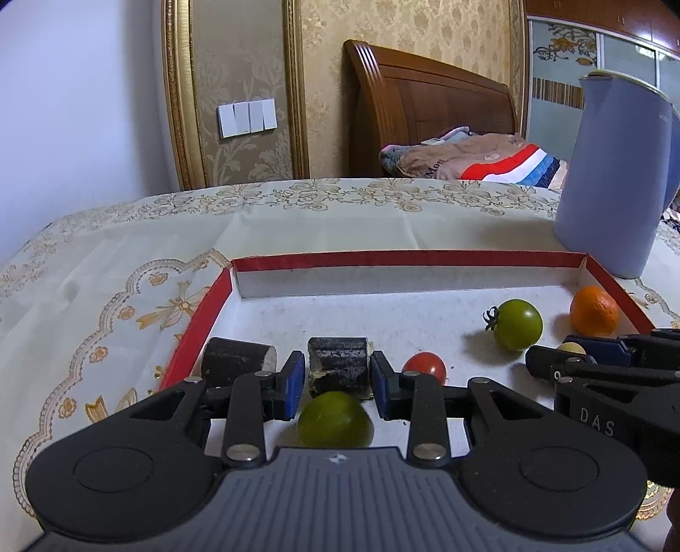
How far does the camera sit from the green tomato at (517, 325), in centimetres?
~17.4 cm.

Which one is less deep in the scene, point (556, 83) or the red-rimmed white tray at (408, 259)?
The red-rimmed white tray at (408, 259).

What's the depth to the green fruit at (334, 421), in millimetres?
~125 mm.

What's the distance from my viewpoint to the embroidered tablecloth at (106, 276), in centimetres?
~28.5 cm.

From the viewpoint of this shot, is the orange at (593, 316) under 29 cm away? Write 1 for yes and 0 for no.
1

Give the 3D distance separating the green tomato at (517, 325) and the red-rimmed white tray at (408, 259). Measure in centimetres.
~9.5 cm.

